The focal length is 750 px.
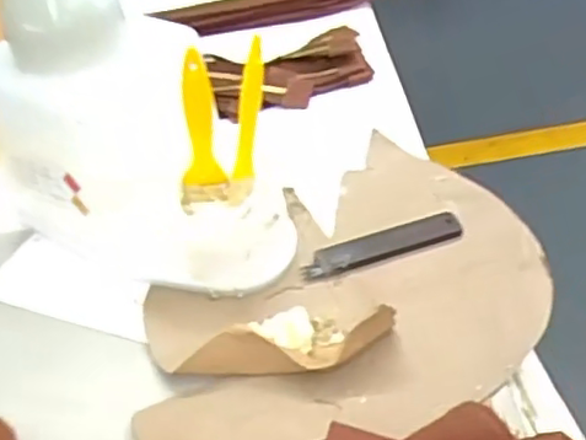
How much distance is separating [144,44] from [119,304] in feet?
0.673

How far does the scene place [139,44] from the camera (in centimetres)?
58.8

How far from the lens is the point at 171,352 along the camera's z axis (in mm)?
546

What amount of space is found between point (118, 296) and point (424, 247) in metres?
0.244

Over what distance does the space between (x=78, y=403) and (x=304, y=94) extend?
0.388 metres

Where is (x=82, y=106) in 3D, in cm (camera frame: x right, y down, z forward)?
(-16.0, -8.6, 56.6)

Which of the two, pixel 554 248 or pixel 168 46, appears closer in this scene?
pixel 168 46

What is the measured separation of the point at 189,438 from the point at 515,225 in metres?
0.305

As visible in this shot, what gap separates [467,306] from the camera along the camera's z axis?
1.816 ft

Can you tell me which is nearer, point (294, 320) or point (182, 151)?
point (294, 320)

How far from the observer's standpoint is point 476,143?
77.79 inches

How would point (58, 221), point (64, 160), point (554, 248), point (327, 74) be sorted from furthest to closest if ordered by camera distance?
1. point (554, 248)
2. point (327, 74)
3. point (58, 221)
4. point (64, 160)

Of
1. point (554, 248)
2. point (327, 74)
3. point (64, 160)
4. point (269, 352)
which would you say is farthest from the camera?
point (554, 248)

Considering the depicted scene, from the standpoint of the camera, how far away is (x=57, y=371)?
0.547 meters

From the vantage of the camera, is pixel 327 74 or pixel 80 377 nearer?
pixel 80 377

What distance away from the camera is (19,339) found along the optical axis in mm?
573

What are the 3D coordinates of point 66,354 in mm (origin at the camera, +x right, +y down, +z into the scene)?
(-169, 101, 557)

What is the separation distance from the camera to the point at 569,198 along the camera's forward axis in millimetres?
1935

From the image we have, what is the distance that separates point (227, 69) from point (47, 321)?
1.132 feet

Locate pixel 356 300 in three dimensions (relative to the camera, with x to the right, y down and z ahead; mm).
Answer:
(48, 60, 563)

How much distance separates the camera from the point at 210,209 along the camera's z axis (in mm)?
587

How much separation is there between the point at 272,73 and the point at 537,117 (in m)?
2.153

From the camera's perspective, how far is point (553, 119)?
2730 mm
